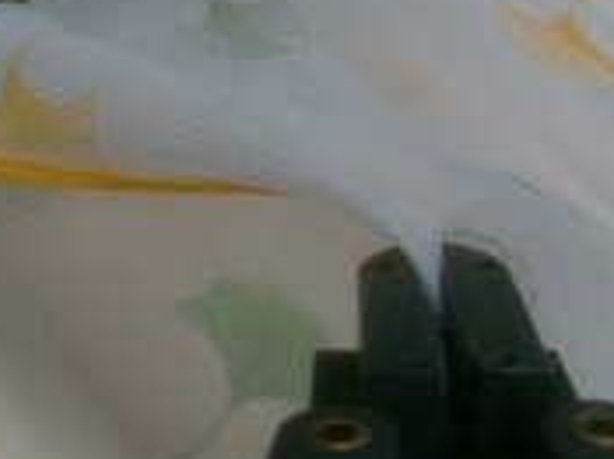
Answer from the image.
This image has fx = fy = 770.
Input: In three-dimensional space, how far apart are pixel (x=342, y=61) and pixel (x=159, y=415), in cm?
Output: About 13 centimeters
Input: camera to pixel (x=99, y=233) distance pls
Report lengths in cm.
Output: About 22 centimeters
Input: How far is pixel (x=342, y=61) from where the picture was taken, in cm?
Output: About 26 centimeters
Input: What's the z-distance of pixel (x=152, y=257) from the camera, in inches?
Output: About 9 inches
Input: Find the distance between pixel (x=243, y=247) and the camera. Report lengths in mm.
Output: About 222 millimeters
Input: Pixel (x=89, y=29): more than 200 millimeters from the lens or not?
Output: Yes
